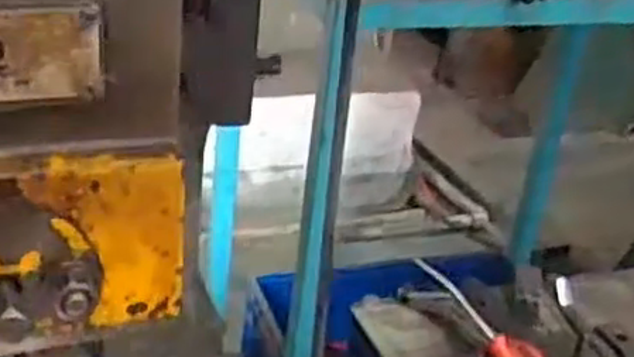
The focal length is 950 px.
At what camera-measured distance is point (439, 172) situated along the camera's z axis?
96.72 inches

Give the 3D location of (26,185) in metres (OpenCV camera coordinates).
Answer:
(-0.127, 0.003, 0.404)

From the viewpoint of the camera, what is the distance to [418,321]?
42.28 inches

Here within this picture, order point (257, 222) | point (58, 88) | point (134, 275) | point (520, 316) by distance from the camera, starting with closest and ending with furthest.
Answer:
point (58, 88) → point (134, 275) → point (520, 316) → point (257, 222)

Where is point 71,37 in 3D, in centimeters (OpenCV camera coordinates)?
(-10.3, -5.9, 39.0)

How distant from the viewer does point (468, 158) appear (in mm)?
2567

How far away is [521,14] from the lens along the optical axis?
0.988 metres

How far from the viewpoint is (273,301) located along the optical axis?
4.689ft

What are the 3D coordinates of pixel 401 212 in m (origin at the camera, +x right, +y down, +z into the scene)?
(0.205, 0.083, 2.342)

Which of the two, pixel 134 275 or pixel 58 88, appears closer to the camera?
pixel 58 88

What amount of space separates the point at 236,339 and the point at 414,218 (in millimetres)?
793

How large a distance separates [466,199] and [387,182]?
11.44 inches

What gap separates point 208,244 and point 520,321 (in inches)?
19.76

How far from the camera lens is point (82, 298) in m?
0.422

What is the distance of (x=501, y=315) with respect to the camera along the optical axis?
3.923 feet

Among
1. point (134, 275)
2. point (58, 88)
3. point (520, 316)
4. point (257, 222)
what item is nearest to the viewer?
point (58, 88)

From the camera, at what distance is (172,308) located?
467mm

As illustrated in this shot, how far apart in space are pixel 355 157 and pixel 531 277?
1.093 metres

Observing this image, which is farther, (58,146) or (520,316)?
(520,316)

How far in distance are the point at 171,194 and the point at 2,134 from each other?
0.264 ft

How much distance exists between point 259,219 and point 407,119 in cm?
42.5

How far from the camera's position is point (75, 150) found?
420 millimetres
